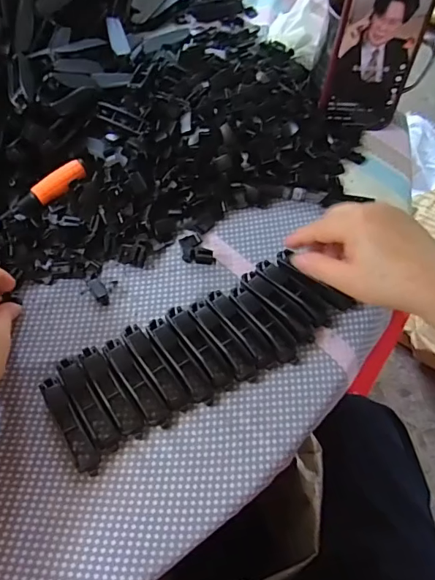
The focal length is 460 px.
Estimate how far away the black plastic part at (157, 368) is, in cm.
35.0
